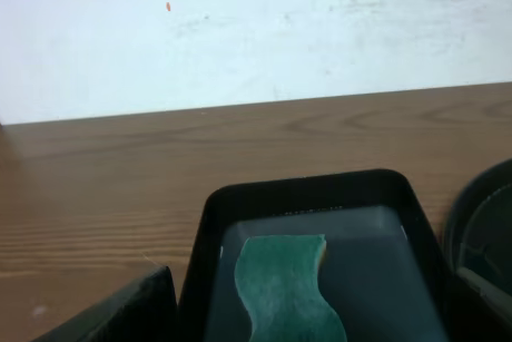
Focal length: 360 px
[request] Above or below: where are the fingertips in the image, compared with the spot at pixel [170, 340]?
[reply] Above.
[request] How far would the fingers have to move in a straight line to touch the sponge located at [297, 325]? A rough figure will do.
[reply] 16 cm.
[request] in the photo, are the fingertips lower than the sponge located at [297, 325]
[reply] No.
